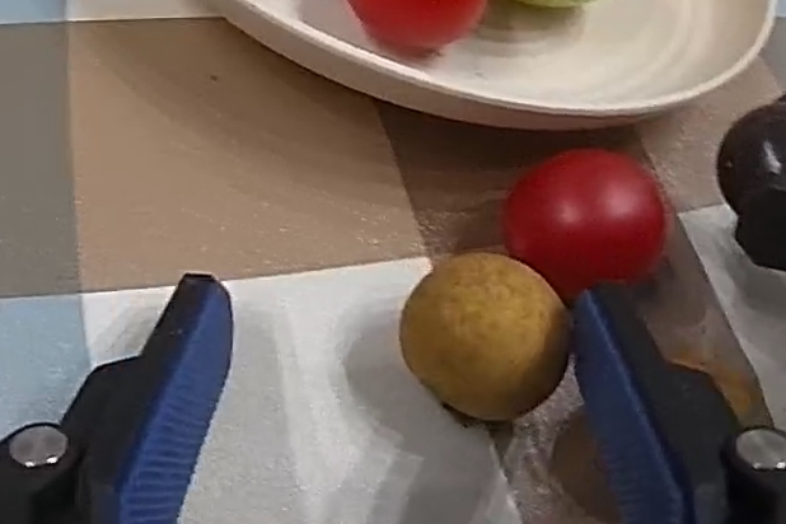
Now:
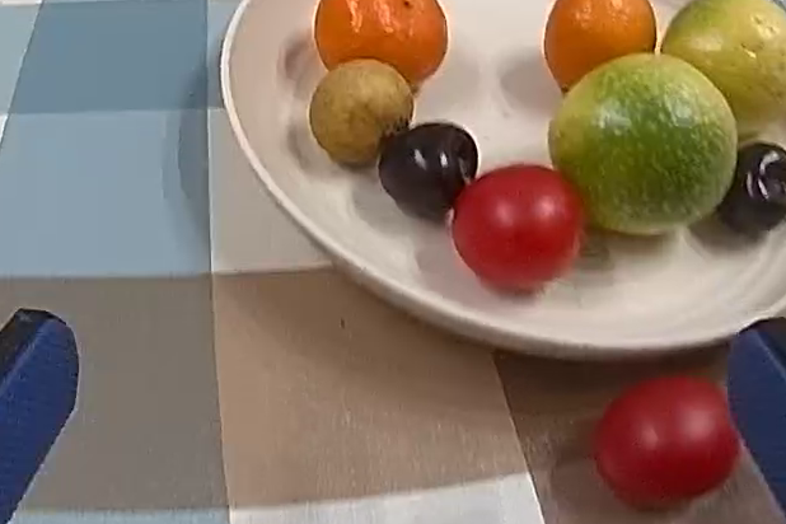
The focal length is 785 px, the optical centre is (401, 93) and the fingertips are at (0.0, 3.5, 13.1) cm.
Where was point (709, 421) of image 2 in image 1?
[631, 200]
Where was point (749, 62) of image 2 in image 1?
out of view
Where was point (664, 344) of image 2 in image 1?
[584, 109]
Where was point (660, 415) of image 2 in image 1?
[577, 191]
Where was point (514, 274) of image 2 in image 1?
[411, 28]
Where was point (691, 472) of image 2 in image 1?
[614, 253]
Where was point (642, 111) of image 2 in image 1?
out of view
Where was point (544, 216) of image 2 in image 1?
out of view
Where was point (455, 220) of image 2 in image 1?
out of view
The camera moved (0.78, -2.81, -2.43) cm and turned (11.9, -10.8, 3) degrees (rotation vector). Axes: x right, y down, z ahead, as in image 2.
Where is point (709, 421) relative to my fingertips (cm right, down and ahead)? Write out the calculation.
Match in image 1: (631, 200)
Lens distortion: too large to triangulate
Depth ≈ 17.0 cm
Right of the camera ≈ 7.6 cm
Down from the camera ≈ 8.1 cm
Offset = (right, down, depth) − fingertips = (7.6, 8.1, 17.0) − (0.0, 3.5, 13.1) = (7.6, 4.6, 3.9) cm
Between the fingers? no
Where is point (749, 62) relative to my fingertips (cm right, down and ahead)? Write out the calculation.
Match in image 1: out of view, so can't triangulate
Depth ≈ 26.4 cm
Right of the camera ≈ 12.6 cm
Down from the camera ≈ -1.1 cm
Offset = (right, down, depth) − fingertips = (12.6, -1.1, 26.4) − (0.0, 3.5, 13.1) = (12.6, -4.6, 13.3) cm
Between the fingers? no
